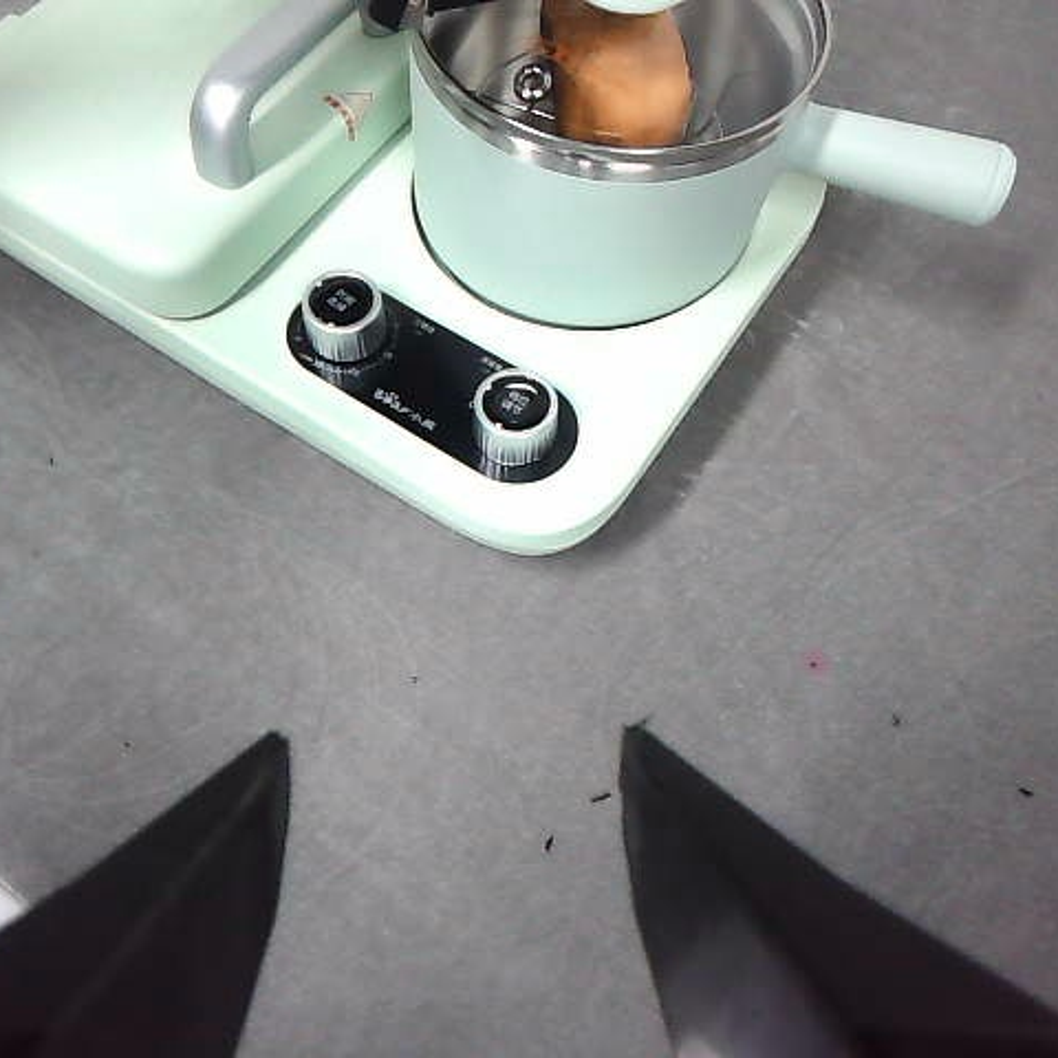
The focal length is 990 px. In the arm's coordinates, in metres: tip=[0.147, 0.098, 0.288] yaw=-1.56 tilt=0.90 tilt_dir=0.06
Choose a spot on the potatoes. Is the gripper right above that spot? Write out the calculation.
Potatoes: pixel (618, 73)
Going straight down, the gripper lands at: (493, 989)
Offset right in the image: about 0.052 m
Offset up in the image: about 0.293 m
Image right, in the arm's axes = (cos(yaw), sin(yaw)) = (cos(-1.56), sin(-1.56)) = (0.011, -1.000)
Image up, in the arm's axes = (-sin(yaw), cos(yaw)) = (1.000, 0.011)
Move = offset right * image right + offset up * image up = 0.052 * (0.011, -1.000) + 0.293 * (1.000, 0.011) = (0.294, -0.049) m
Goal = tip + move = (0.147, 0.098) + (0.294, -0.049) = (0.441, 0.049) m
Distance to move = sqrt(0.294^2 + (-0.049)^2) = 0.298 m
Lined up (within 0.02 m)? 0.298 >= 0.02, so no
